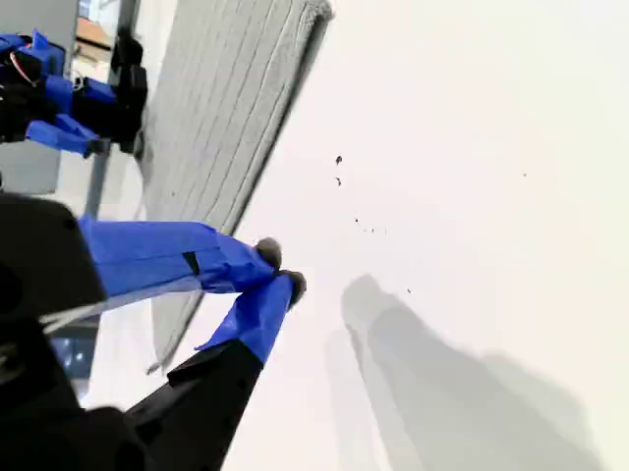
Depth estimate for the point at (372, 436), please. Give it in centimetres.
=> Maybe 13.4cm.
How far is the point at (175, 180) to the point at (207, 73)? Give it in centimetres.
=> Somewhere around 9.7cm.
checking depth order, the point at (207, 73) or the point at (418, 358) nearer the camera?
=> Pretty sure it's the point at (418, 358).
